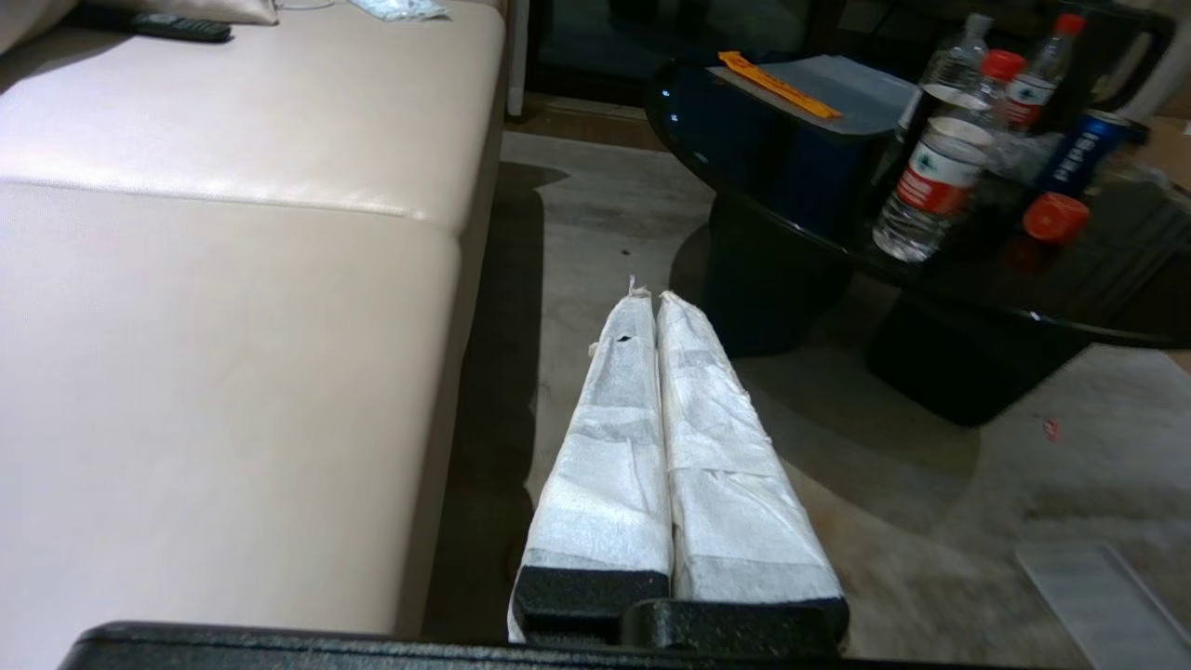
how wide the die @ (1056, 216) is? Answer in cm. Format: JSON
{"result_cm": 6.4}
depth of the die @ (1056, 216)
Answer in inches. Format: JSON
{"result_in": 29.3}
